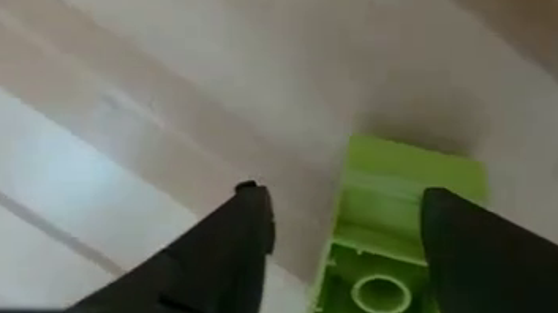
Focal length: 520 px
<question>How far do you have to raise or lower the gripper, in its own frame, to point straight at the green brick at (391, 247)? Reply in plain English.</question>
<answer>Nudge it 0.4 inches down.</answer>
<question>Could you estimate how far the green brick at (391, 247) is from the camera? Reply in plain English.</question>
<answer>Close to 4.4 inches.</answer>
